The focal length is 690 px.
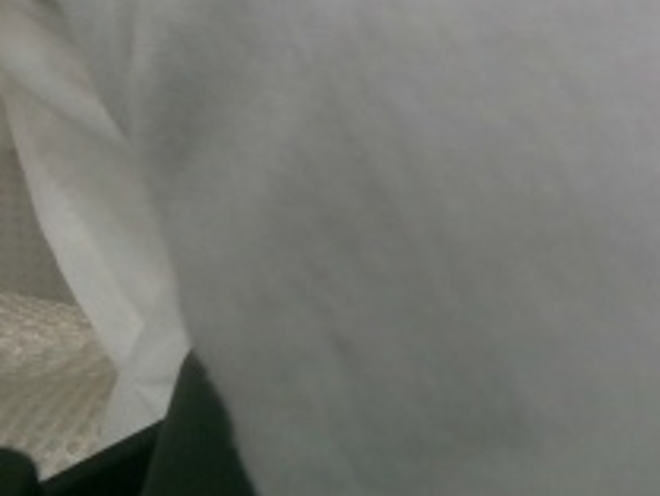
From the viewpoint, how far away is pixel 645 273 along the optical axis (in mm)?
54

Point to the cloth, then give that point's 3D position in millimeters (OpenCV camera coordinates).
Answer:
[519,181], at (16, -5, 55)

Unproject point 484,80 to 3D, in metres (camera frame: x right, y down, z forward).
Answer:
(0.013, -0.014, 0.055)

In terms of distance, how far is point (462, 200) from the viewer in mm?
56

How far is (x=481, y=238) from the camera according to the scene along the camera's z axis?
57mm

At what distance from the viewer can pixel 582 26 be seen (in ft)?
0.172

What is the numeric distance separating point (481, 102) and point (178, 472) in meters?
0.045

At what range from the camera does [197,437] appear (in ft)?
0.246

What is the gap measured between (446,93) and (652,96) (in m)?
0.017

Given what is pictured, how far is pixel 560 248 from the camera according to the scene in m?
0.055

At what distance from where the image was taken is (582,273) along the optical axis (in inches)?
2.18

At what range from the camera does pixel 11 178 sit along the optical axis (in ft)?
0.679

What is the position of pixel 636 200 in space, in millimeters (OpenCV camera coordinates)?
(25, -4, 53)
